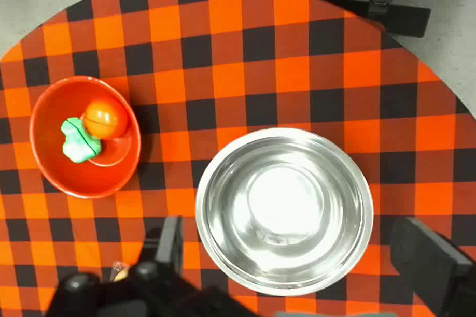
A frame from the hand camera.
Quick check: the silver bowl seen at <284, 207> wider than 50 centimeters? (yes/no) No.
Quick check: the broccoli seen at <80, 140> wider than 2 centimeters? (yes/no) Yes.
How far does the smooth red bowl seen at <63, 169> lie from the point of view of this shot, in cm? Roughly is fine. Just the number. 53
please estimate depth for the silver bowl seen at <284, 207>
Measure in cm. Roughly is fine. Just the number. 50
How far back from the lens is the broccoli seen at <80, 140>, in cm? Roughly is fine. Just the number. 51
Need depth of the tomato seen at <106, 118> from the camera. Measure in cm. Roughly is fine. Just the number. 50
